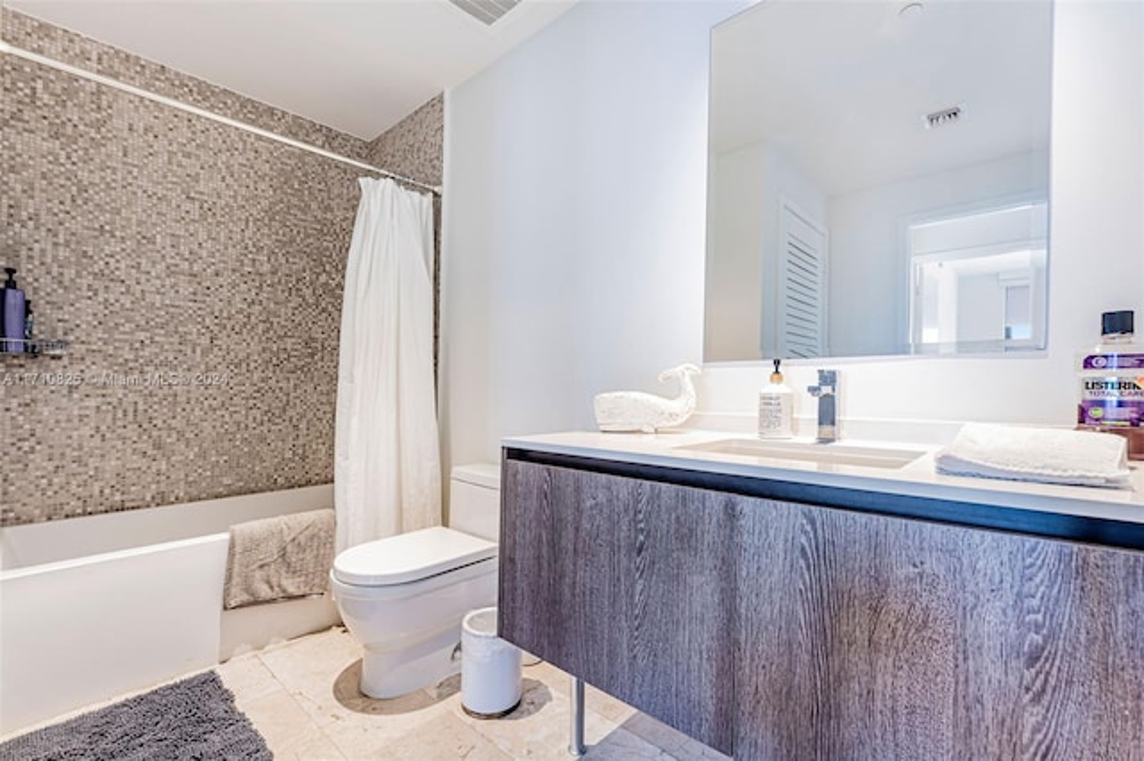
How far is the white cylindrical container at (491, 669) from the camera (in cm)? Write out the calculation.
Edge pixels: (491, 607), (491, 717)
Actual span ≈ 31.1 cm
Span in the image = 717 − 607 = 110 px
Focal length ≈ 530 px
Depth = focal length × actual span ÷ span in the image = 530 × 31.1 ÷ 110 = 149.8 cm
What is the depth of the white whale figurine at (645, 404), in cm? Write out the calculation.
Edge pixels: (596, 425), (696, 389)
Actual span ≈ 28.7 cm
Span in the image = √((696 − 596)² + (425 − 389)²) = 106 px
Depth = focal length × actual span ÷ span in the image = 530 × 28.7 ÷ 106 = 143.5 cm
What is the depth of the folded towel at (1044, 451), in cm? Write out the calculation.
Edge pixels: (937, 453), (1128, 466)
Actual span ≈ 25.2 cm
Span in the image = √((1128 − 937)² + (466 − 453)²) = 191 px
Depth = focal length × actual span ÷ span in the image = 530 × 25.2 ÷ 191 = 69.9 cm
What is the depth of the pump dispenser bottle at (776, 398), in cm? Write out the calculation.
Edge pixels: (775, 358), (775, 439)
Actual span ≈ 19.7 cm
Span in the image = 439 − 358 = 81 px
Depth = focal length × actual span ÷ span in the image = 530 × 19.7 ÷ 81 = 128.9 cm
